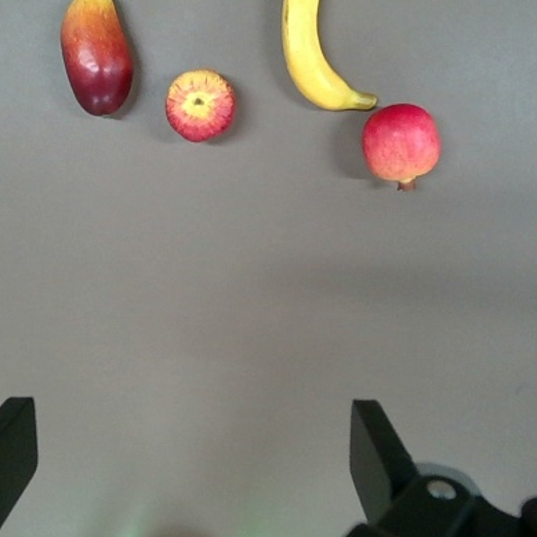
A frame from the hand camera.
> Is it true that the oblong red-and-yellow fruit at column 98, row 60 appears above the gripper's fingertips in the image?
Yes.
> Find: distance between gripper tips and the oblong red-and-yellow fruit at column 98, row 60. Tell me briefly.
Looks like 43.7 centimetres.
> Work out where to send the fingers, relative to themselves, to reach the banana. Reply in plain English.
10.9 centimetres to the right, 16.6 centimetres up and 39.2 centimetres forward, relative to the hand.
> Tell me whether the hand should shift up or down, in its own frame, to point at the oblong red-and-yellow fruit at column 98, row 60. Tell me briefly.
You'd move up.
